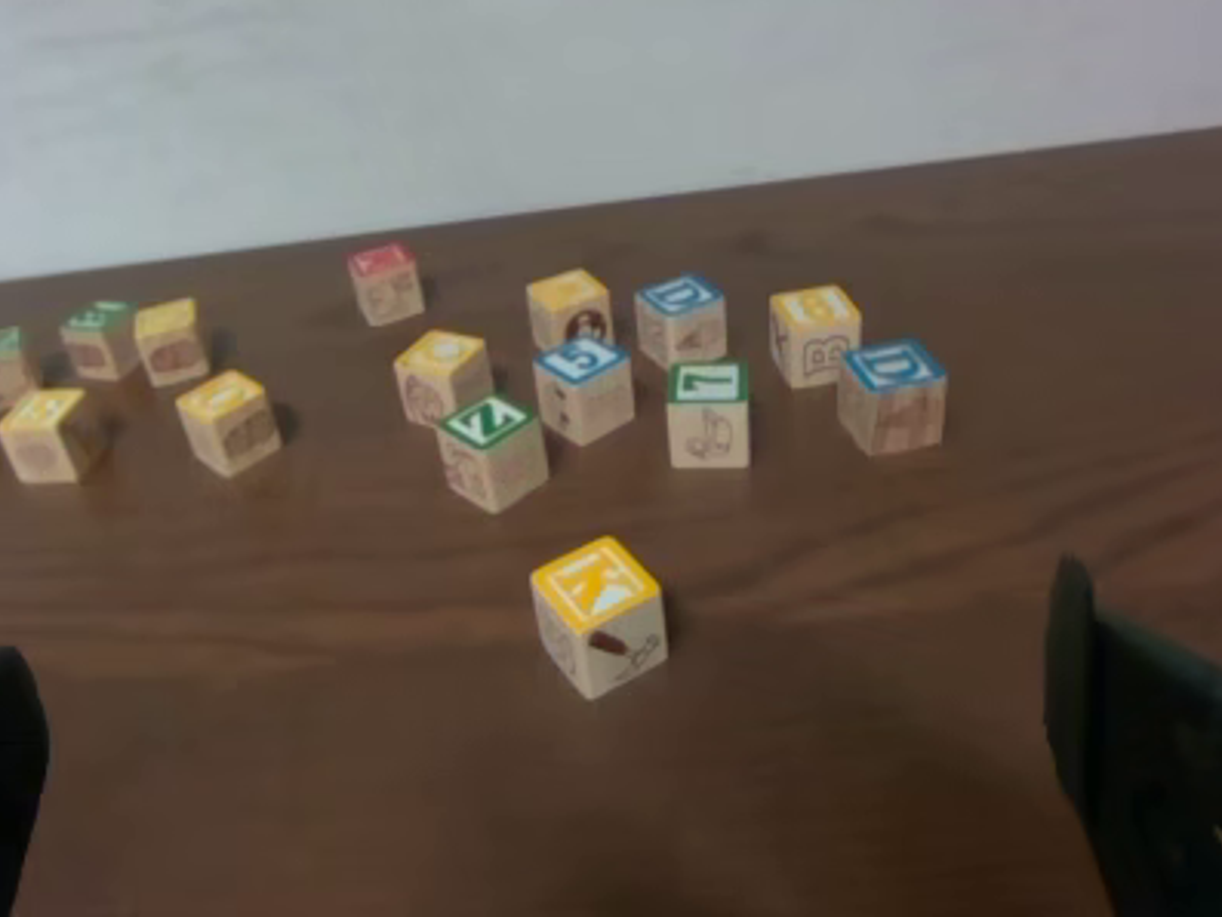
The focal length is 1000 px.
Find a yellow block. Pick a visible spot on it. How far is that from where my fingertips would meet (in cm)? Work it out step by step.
Where the fingertips would meet: pixel (520, 725), depth ≈ 9.5 cm
Yellow block: pixel (589, 583), depth ≈ 30.6 cm
Forward = object depth - fingertip depth = 30.6 - 9.5 = 21.1 cm
Right of the fingertips ≈ 2.1 cm
Down from the fingertips ≈ 3.4 cm
Total distance = √(forward² + right² + down²) = √(21.1² + 2.1² + 3.4²) = 21.5 cm
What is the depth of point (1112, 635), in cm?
8.5
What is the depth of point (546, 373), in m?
0.413
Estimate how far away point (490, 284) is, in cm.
55.2
